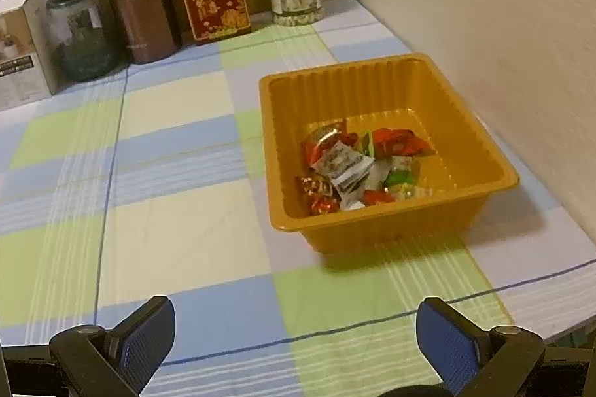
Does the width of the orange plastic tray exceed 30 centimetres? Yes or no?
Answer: no
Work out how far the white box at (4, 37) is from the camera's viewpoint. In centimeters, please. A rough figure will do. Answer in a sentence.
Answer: Along the camera's viewing axis, the white box at (4, 37) is 71 centimetres out.
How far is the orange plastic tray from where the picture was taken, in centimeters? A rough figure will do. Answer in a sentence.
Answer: Looking through the camera, the orange plastic tray is about 60 centimetres away.
